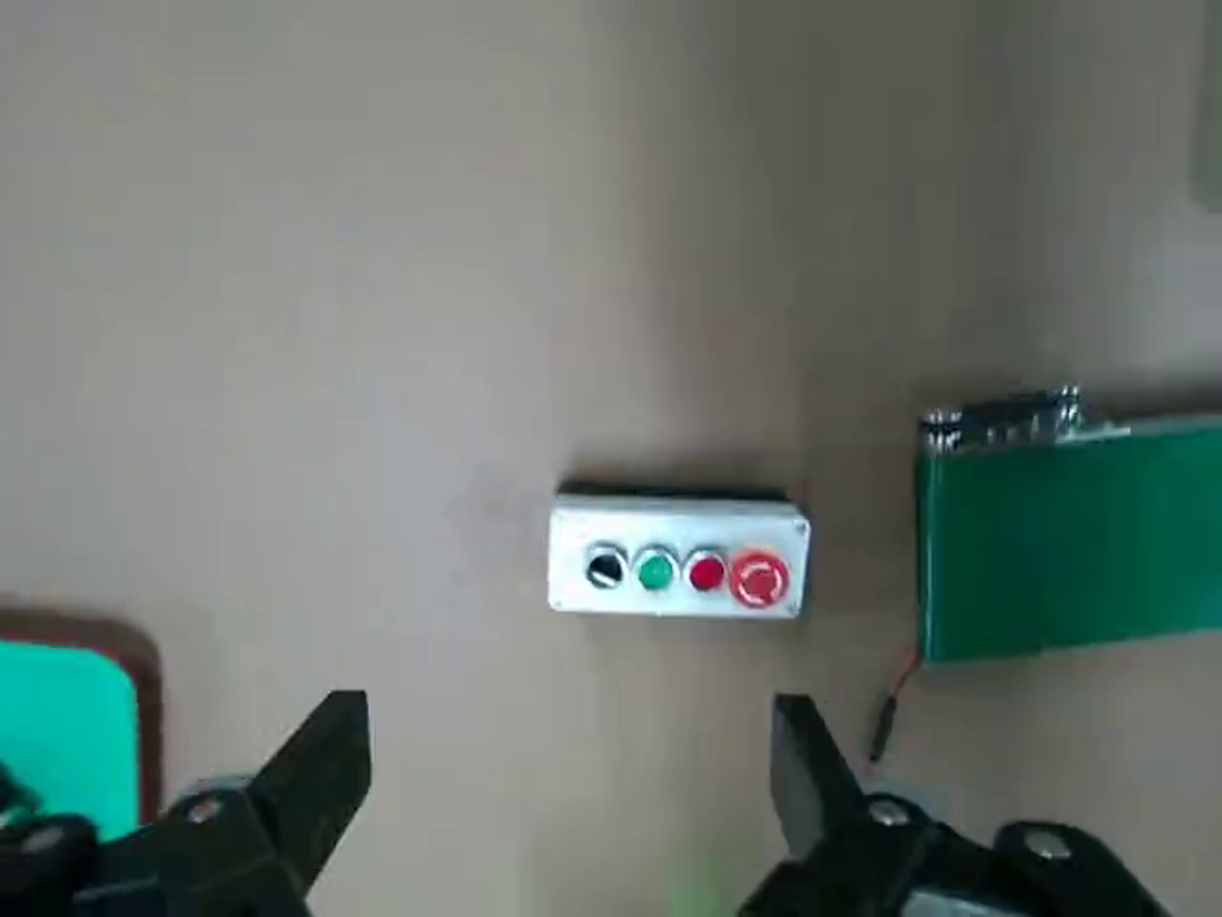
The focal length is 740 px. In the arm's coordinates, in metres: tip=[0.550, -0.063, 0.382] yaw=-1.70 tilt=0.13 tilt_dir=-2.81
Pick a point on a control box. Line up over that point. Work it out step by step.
Control box: pixel (678, 560)
Where the gripper would land: (580, 412)
Offset right in the picture ≈ 0.062 m
Offset up in the picture ≈ -0.088 m
Picture right, in the arm's axes = (cos(yaw), sin(yaw)) = (cos(-1.70), sin(-1.70)) = (-0.129, -0.992)
Picture up, in the arm's axes = (-sin(yaw), cos(yaw)) = (0.992, -0.129)
Move = offset right · picture right + offset up · picture up = 0.062 · (-0.129, -0.992) + (-0.088) · (0.992, -0.129) = (-0.095, -0.050) m
New position = tip + move = (0.550, -0.063) + (-0.095, -0.050) = (0.455, -0.113) m
Length of the move = √((-0.095)² + (-0.050)²) = 0.107 m
Already lined up (within 0.02 m)? 0.107 ≥ 0.02, so no
